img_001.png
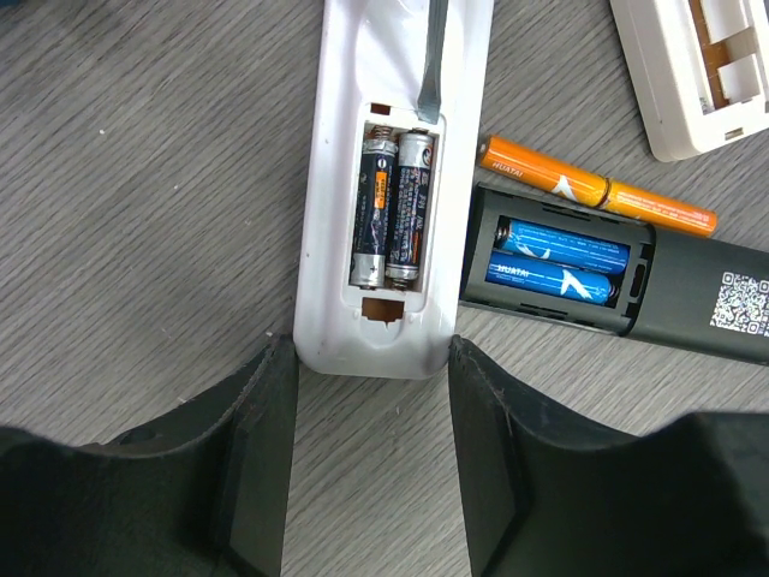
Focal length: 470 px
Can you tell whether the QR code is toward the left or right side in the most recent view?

Right.

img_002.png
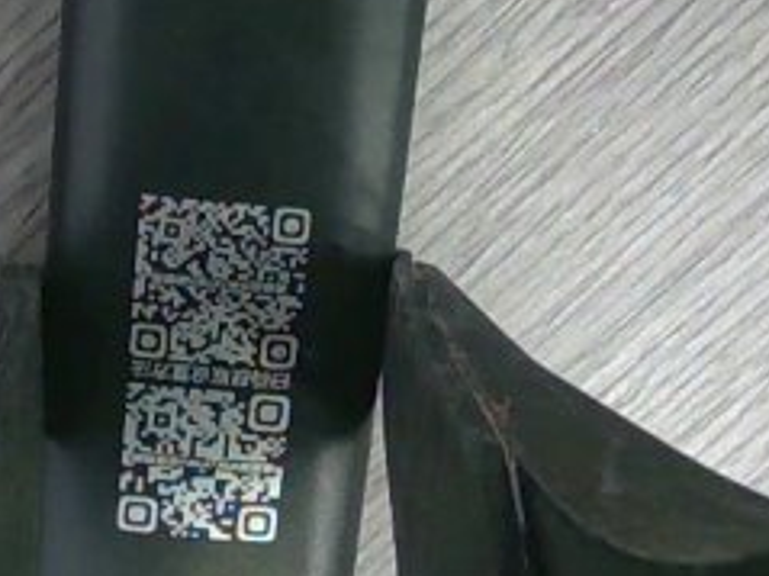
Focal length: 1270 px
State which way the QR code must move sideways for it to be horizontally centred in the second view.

Right.

